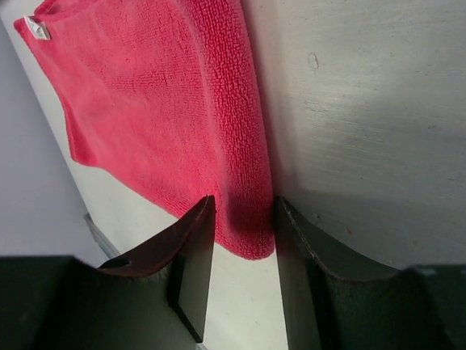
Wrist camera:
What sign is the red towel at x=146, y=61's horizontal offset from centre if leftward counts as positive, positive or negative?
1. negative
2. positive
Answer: 2
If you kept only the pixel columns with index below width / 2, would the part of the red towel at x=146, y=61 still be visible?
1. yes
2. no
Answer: 1
